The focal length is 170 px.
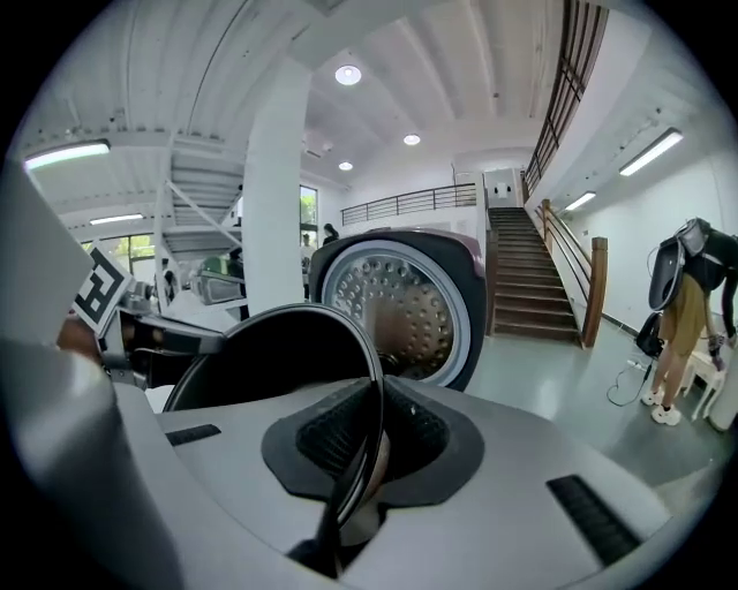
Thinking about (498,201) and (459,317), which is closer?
(459,317)

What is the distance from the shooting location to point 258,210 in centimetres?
68.3

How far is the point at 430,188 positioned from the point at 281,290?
5.952 m

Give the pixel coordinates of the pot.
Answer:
[276, 357]

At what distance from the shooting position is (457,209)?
16.013ft

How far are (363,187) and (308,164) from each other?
2209mm

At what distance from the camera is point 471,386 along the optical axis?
1256 millimetres

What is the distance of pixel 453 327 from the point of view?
0.184m

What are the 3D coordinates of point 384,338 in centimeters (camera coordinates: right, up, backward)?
(1.0, -6.5, -24.5)

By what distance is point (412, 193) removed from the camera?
17.787 ft

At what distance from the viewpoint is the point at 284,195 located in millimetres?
765

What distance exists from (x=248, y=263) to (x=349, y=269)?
0.810m

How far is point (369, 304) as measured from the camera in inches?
9.53

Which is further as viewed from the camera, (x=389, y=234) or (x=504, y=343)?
(x=504, y=343)

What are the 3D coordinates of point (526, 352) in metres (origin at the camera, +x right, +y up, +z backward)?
(1.631, -0.650, -1.508)

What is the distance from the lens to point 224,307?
0.776 meters

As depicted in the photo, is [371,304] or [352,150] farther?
[352,150]

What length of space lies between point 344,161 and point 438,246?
749.0 cm
